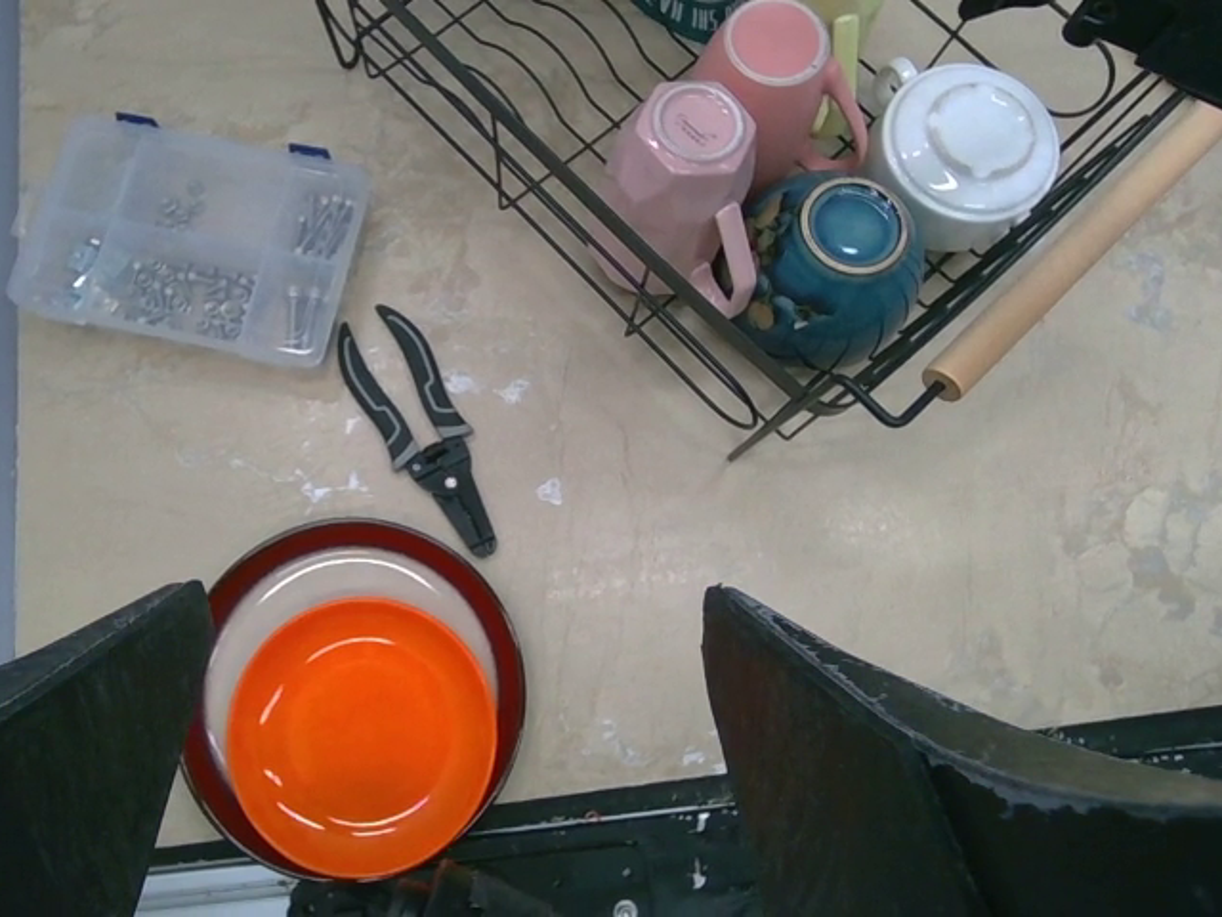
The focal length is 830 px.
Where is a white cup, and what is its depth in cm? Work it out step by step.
Pixel: (963, 153)
Edge pixels: (870, 151), (1059, 165)
Size in the image = √((1059 − 870)² + (165 − 151)²) = 190 px
Physical size ≈ 11.0 cm
Depth = focal length × physical size / size in the image = 830 × 11.0 / 190 = 48.1 cm
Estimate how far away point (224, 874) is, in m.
0.471
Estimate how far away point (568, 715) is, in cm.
49.1
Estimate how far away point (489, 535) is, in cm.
50.7
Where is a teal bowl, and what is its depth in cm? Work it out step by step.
Pixel: (839, 253)
Edge pixels: (759, 265), (921, 278)
Size in the image = √((921 − 759)² + (278 − 265)²) = 163 px
Physical size ≈ 9.3 cm
Depth = focal length × physical size / size in the image = 830 × 9.3 / 163 = 47.4 cm
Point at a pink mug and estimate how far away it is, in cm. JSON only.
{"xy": [766, 56], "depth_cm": 44.3}
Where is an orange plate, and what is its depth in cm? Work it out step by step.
Pixel: (361, 705)
Edge pixels: (230, 738), (495, 738)
Size in the image = 495 − 230 = 265 px
Physical size ≈ 15.1 cm
Depth = focal length × physical size / size in the image = 830 × 15.1 / 265 = 47.3 cm
